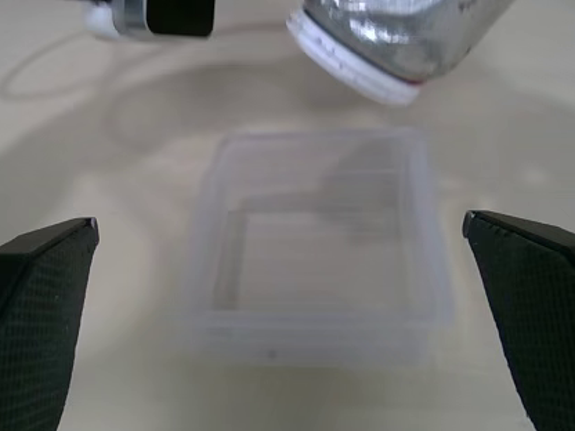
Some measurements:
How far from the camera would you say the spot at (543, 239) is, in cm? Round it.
8 centimetres
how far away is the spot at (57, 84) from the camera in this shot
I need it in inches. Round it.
15 inches
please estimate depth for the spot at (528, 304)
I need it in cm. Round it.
9 centimetres
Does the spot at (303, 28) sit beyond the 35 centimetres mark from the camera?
Nope
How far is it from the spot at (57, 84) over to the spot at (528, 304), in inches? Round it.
15 inches
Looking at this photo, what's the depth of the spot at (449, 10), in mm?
130 millimetres
